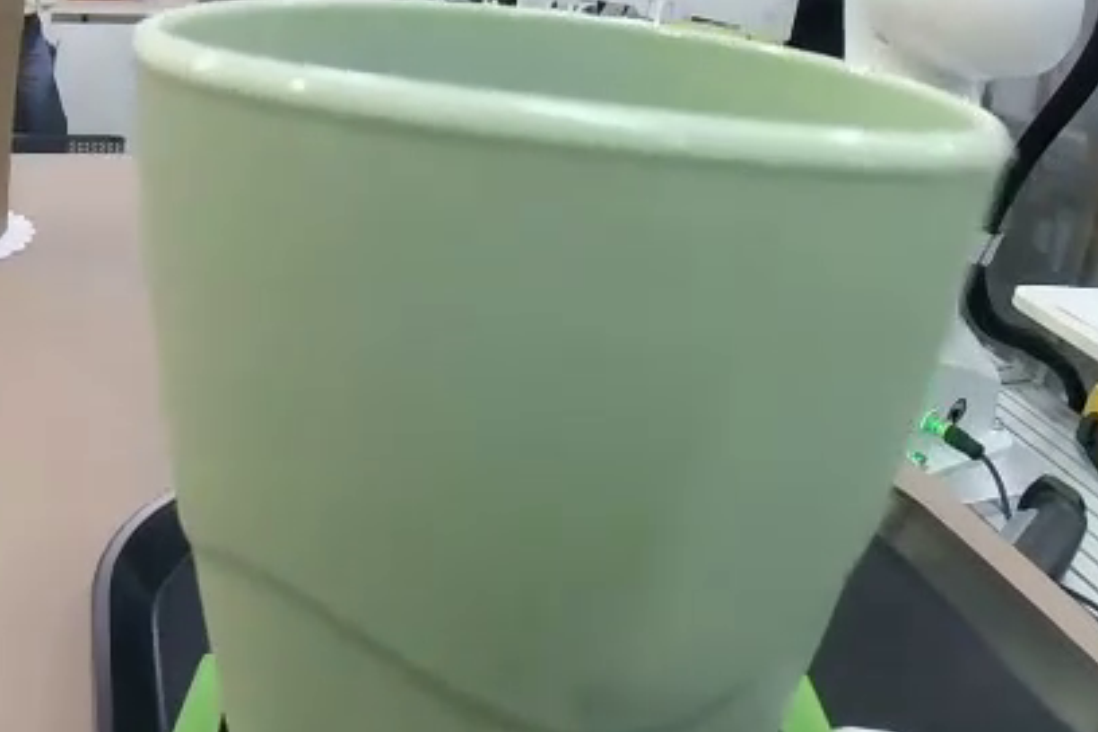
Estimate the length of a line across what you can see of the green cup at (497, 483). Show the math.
Real size ≈ 5.9 cm
Edges: (172, 469), (885, 501)
Size in pixels = √((885 − 172)² + (501 − 469)²) = 714 px
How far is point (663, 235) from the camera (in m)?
0.054
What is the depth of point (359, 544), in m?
0.067
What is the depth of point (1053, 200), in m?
2.813
